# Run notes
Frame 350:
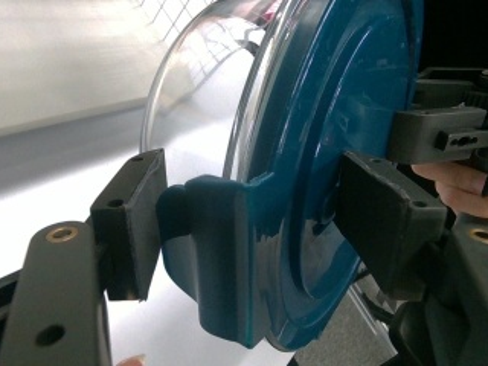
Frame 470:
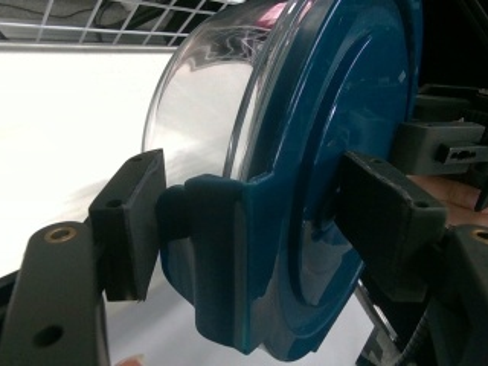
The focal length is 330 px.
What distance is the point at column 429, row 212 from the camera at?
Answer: 7.7 centimetres
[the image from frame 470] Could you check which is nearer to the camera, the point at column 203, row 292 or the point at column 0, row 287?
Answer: the point at column 0, row 287
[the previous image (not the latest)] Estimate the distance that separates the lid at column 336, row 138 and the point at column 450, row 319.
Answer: 5.6 centimetres
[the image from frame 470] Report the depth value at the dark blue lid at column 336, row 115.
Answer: 9.8 centimetres
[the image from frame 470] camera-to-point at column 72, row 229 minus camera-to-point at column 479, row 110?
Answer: -13.7 centimetres
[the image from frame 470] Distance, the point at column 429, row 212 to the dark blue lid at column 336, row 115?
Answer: 3.7 centimetres
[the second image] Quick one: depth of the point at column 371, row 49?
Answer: 10.7 centimetres
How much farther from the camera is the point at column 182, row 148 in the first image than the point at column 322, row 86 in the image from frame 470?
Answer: 3.0 centimetres
